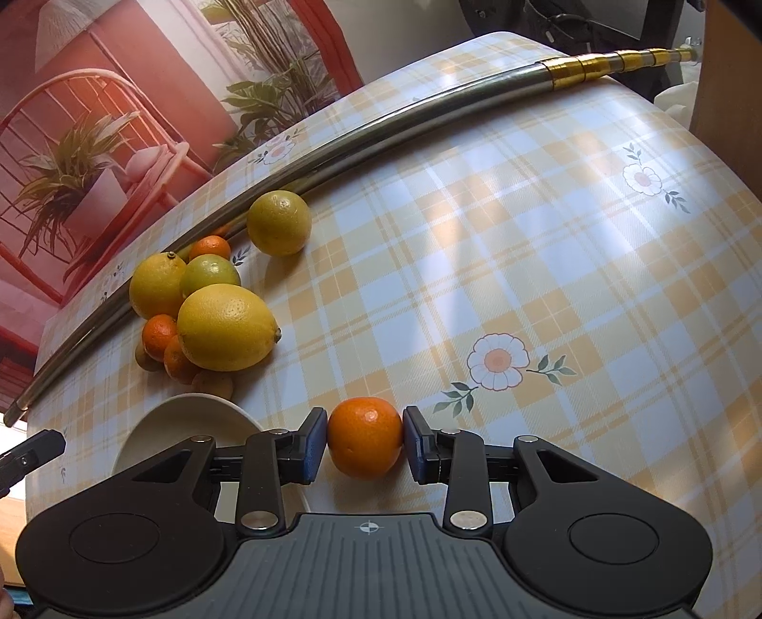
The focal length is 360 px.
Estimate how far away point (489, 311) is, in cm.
17.9
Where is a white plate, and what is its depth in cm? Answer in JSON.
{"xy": [184, 415], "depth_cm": 20.9}
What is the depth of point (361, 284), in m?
0.218
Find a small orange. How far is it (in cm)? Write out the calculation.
Position in the image: (363, 426)
Endpoints: (365, 396), (365, 479)
Apparent size = 479 − 396 = 83 px
Physical size ≈ 3.3 cm
Distance from the camera = focal length × physical size / apparent size = 360 × 3.3 / 83 = 14.3 cm
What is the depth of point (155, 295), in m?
0.244
